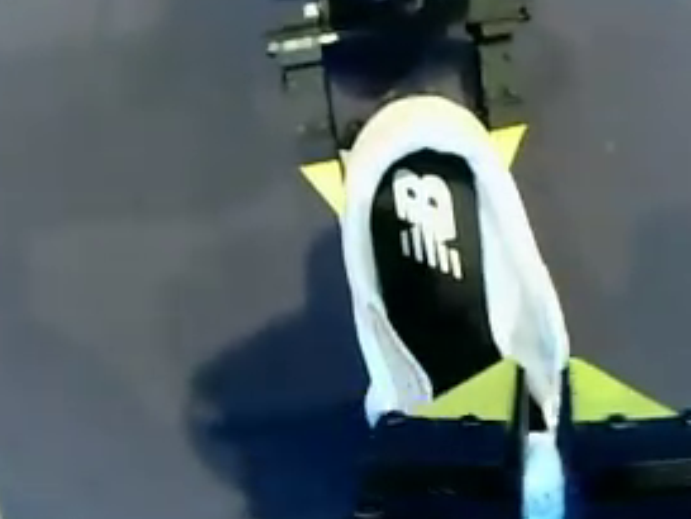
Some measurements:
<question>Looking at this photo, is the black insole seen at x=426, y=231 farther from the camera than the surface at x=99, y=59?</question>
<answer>no</answer>
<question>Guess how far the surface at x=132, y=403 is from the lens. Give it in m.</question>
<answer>around 0.341 m</answer>
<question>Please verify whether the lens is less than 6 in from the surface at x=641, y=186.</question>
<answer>no</answer>
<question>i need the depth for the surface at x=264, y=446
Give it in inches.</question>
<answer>around 13.3 in</answer>
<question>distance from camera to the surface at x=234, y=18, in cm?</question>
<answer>around 31.6 cm</answer>
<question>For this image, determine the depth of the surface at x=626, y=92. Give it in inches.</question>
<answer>around 11.9 in</answer>
